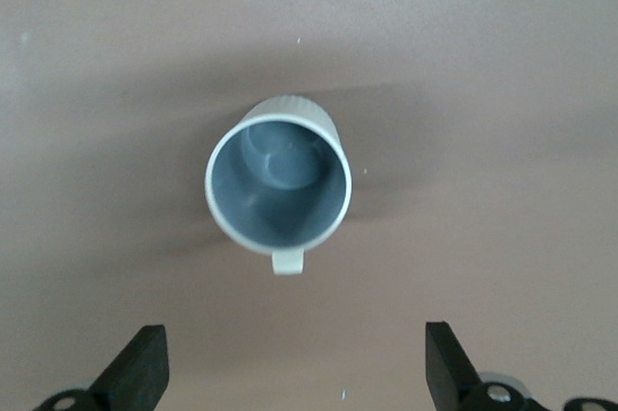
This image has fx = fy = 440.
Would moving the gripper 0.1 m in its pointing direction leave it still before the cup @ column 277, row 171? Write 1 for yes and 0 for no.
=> 1
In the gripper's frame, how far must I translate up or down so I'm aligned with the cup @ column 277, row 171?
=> up by 0.038 m
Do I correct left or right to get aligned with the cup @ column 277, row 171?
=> left
